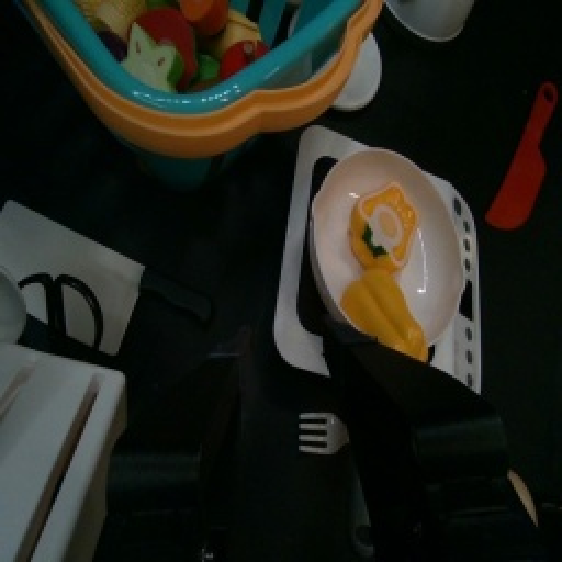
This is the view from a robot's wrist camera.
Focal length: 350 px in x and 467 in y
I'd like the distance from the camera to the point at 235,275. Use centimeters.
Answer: around 29 cm
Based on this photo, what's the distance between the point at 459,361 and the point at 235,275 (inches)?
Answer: around 8 in
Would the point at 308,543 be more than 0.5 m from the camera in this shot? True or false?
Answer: false
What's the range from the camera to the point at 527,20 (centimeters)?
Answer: around 47 cm
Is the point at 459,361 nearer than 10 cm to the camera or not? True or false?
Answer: false
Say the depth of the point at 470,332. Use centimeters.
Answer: around 31 cm
